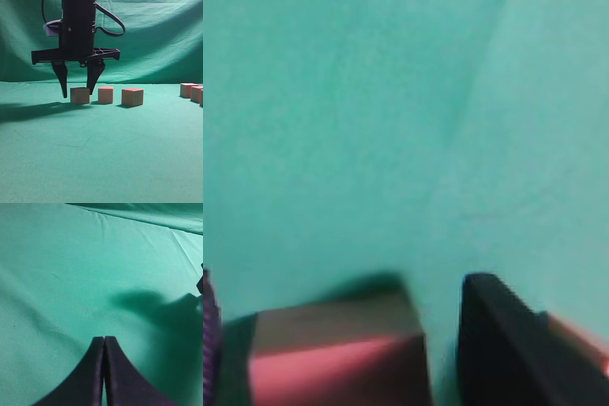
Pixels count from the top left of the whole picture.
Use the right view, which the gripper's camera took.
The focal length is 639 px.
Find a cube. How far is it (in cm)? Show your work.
Position in the image: (339, 385)
Edge pixels: (250, 391), (428, 375)
Span in the image = sqrt((428 - 250)^2 + (391 - 375)^2) = 179 px
Actual span ≈ 3.0 cm
Depth = focal length * actual span / span in the image = 639 * 3.0 / 179 = 10.7 cm
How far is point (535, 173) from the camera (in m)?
0.140
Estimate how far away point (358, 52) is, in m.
0.138
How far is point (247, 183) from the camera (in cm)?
13.7
